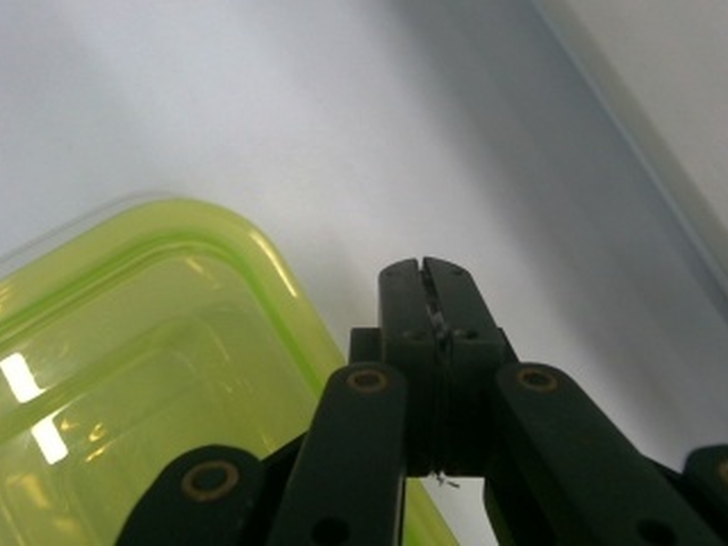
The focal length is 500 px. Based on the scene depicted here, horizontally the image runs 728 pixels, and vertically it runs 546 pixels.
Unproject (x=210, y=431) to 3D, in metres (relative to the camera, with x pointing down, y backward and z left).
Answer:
(0.040, -0.125, 0.039)

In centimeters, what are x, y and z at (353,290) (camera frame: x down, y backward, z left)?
(0.5, -14.6, 0.3)

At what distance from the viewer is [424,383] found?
0.08 meters

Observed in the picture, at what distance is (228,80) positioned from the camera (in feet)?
0.51

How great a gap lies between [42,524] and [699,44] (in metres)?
0.22

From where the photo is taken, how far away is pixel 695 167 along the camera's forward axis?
138 mm

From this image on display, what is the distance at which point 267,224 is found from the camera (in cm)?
14.8

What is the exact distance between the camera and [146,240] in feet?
0.48

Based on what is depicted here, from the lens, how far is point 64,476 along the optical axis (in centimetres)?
11.9

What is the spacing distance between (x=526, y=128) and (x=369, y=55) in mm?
55

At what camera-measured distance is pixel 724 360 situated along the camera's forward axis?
0.14 meters

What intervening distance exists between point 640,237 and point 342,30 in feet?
0.37

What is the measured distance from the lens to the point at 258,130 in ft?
0.50

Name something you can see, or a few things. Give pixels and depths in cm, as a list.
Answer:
- green container (112, 376): 13.2 cm

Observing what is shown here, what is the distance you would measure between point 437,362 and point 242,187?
9.6cm
